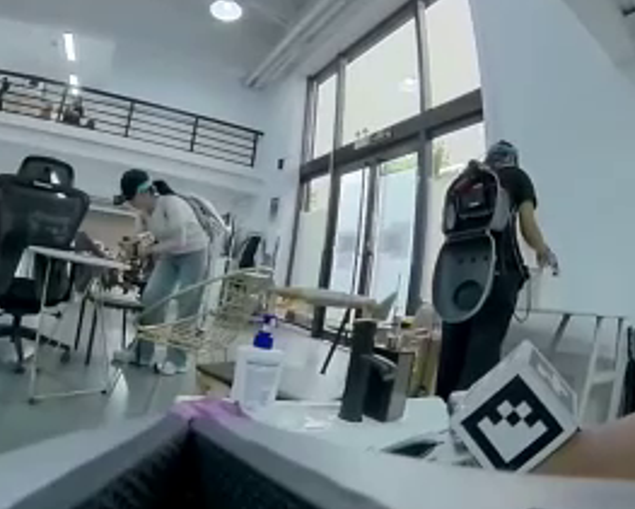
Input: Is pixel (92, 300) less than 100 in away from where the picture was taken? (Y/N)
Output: Y
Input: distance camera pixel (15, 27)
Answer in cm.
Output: Maybe 447.1 cm.
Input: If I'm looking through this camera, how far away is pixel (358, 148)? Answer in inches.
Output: Depth: 190.0 in.
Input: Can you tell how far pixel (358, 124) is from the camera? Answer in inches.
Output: Roughly 198.7 in from the viewpoint.
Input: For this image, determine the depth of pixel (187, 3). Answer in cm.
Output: Around 514.4 cm.
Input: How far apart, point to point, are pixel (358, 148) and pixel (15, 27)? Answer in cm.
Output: Estimated: 665.2 cm.
